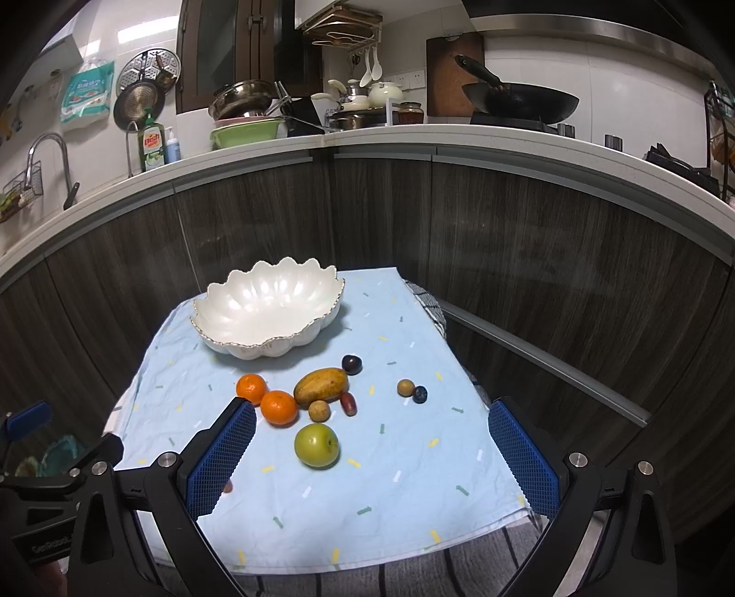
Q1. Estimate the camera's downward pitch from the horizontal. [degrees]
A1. about 31°

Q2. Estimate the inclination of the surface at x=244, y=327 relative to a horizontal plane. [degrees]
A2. about 3°

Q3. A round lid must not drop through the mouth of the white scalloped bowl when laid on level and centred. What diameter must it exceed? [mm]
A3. about 270 mm

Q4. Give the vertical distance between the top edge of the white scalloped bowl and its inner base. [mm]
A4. about 60 mm

